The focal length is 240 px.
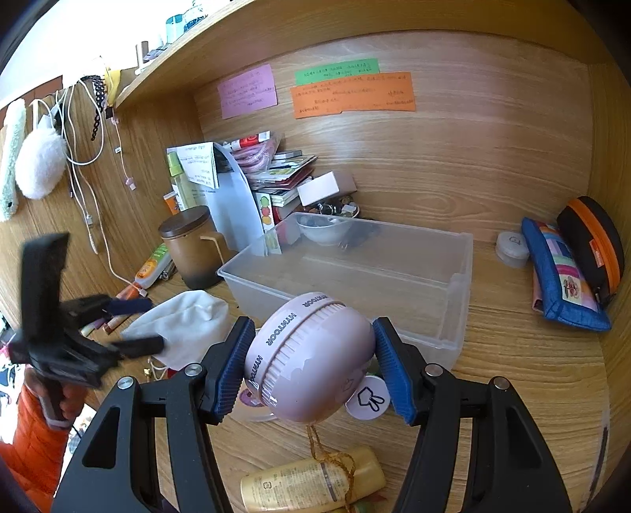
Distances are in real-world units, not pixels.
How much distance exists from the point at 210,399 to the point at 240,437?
167 mm

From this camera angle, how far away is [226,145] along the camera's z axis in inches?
15.33

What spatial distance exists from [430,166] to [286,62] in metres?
0.303

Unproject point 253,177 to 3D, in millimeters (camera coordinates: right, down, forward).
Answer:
(-93, -135, 365)

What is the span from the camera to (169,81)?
274mm

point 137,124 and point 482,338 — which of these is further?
point 137,124

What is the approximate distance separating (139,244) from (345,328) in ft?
1.616

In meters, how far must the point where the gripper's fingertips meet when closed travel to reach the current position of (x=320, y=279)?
0.220

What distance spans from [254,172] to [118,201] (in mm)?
282

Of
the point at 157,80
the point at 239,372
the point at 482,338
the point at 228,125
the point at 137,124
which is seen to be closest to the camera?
the point at 239,372

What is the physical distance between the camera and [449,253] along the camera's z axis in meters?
0.266

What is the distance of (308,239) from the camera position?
1.293 ft

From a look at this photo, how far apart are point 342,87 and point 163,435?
0.524 m

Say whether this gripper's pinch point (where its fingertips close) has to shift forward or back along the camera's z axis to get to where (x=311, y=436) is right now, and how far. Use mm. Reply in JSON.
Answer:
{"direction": "forward", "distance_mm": 33}

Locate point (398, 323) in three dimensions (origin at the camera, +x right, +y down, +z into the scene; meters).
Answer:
(0.098, 0.069, 0.259)

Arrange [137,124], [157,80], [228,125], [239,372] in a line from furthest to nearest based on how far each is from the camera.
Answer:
[228,125], [137,124], [157,80], [239,372]

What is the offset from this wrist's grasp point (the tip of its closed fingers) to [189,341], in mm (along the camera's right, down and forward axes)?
(-106, 31, 55)

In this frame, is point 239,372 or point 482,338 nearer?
point 239,372

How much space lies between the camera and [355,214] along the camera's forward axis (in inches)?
14.96

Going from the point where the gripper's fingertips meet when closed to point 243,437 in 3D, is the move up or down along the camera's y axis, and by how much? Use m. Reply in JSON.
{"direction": "down", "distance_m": 0.124}

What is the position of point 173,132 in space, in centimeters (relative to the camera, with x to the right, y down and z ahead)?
(-30.7, -28.9, 42.3)

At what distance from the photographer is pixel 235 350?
8.9 centimetres

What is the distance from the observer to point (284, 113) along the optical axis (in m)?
0.390

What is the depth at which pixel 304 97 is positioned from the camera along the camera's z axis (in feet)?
1.164

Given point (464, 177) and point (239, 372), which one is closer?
point (239, 372)

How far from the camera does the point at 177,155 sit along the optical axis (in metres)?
0.368

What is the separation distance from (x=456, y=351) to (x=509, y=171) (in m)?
0.311
